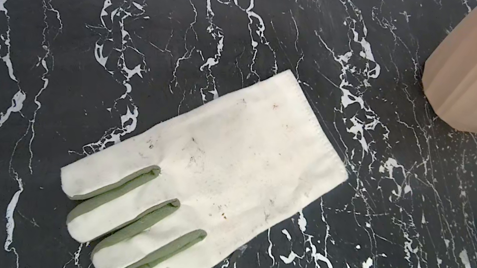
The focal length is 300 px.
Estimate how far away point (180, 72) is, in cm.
32.4
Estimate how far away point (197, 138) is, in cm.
29.8
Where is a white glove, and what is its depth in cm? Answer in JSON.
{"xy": [196, 184], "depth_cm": 28.5}
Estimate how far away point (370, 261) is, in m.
0.30
